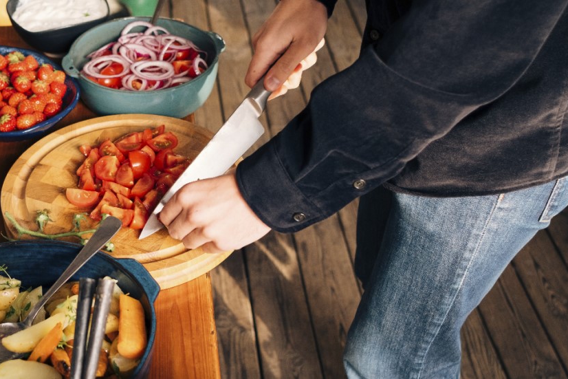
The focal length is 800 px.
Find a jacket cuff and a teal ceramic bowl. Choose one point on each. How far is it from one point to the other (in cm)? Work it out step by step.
Jacket cuff: at (274, 192), depth: about 85.7 cm
Teal ceramic bowl: at (144, 100), depth: about 115.6 cm
Offset across the image: about 20.9 cm
Depth offset = 115.6 - 85.7 = 29.9 cm
Distance = sqrt(offset across the image^2 + depth offset^2) = sqrt(20.9^2 + 29.9^2) = 36.5 cm
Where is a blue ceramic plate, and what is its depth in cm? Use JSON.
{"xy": [36, 128], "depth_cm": 109.9}
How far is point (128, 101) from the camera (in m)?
1.155
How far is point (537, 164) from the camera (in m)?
0.874
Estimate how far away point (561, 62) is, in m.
0.791
